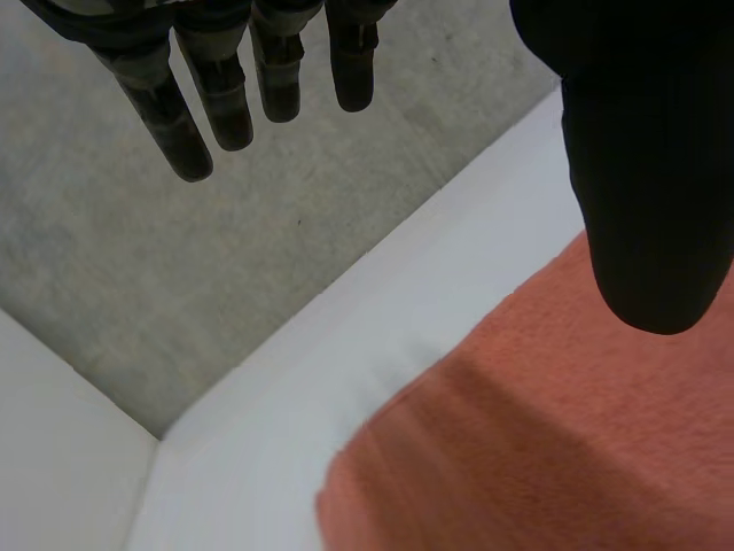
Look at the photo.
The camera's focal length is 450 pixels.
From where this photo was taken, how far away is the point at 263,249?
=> About 64.4 centimeters.
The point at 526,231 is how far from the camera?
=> About 41.3 centimeters.
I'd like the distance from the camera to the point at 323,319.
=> About 57.4 centimeters.
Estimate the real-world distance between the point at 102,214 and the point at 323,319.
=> About 32.0 centimeters.
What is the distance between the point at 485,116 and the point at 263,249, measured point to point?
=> About 40.0 centimeters.
